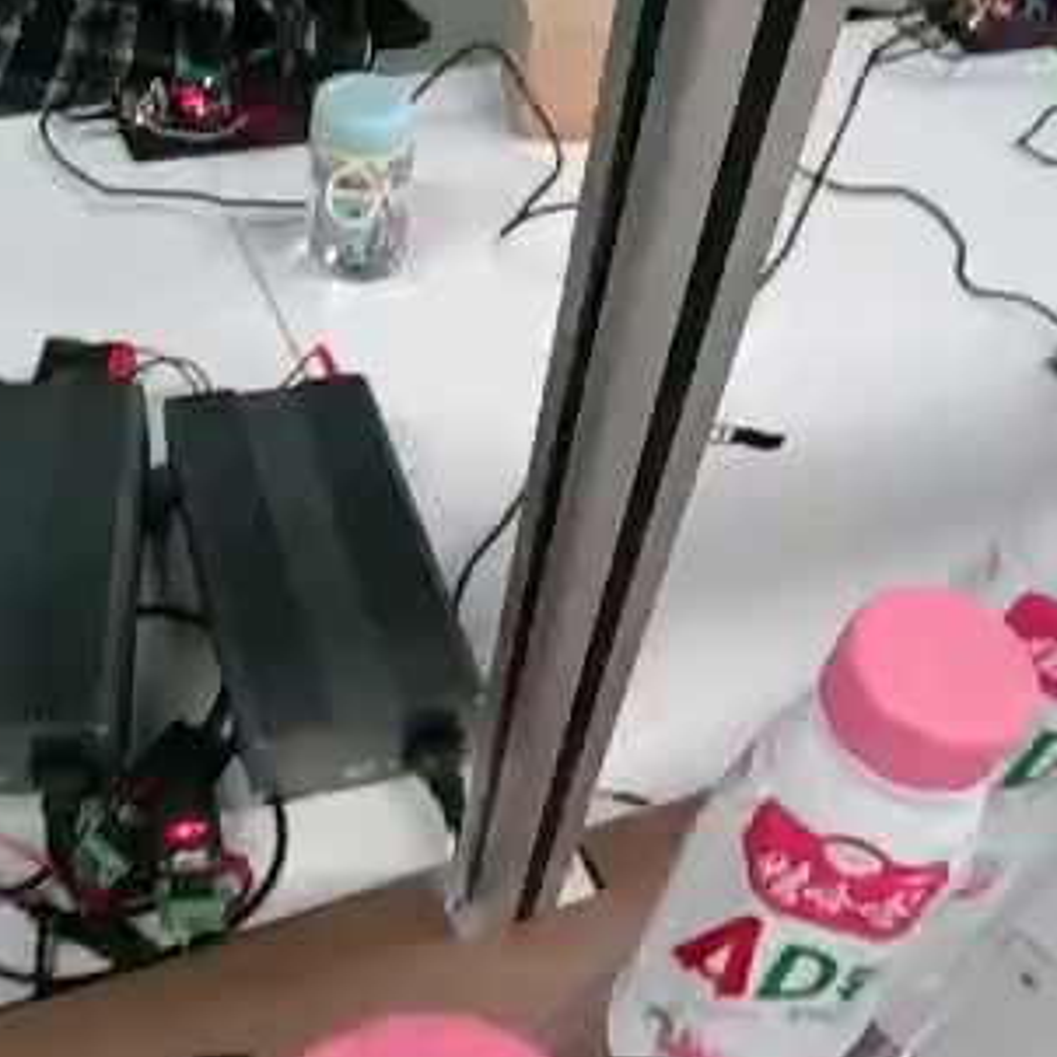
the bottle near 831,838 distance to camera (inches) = 11
